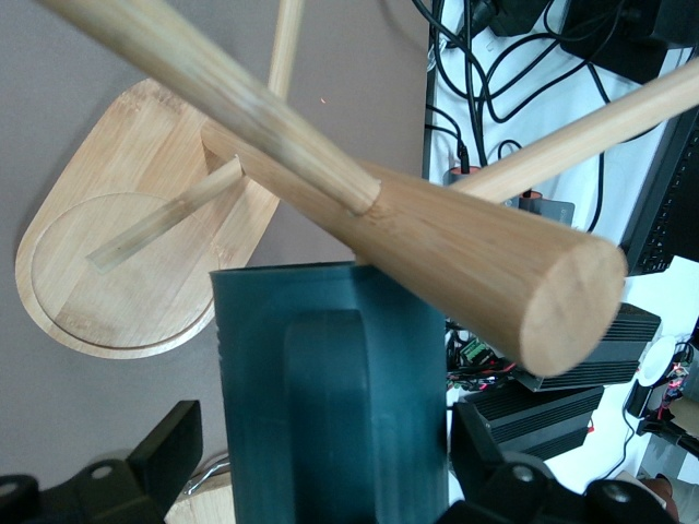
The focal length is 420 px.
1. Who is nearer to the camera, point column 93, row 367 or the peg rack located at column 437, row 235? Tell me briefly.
the peg rack located at column 437, row 235
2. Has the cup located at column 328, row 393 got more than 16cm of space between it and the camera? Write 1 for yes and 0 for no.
0
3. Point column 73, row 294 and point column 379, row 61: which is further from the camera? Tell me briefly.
That would be point column 379, row 61.
